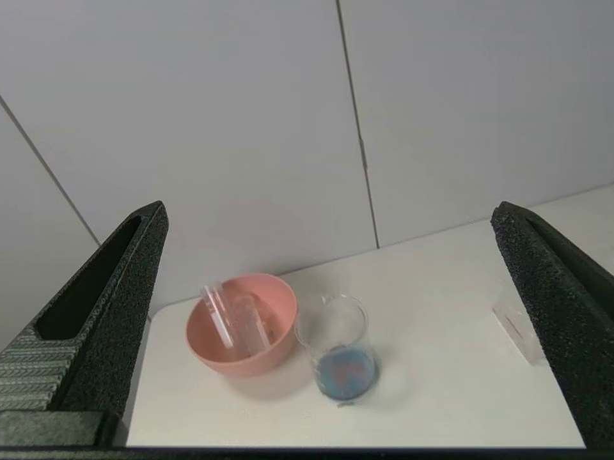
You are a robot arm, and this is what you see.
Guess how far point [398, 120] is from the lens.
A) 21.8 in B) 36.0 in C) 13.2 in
A
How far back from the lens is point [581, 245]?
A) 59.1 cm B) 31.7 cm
A
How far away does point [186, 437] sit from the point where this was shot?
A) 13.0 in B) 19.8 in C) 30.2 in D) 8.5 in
B
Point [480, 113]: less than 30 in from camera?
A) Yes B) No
A
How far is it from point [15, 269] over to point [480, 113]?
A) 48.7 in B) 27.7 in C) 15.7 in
B
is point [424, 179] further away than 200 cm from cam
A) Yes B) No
B
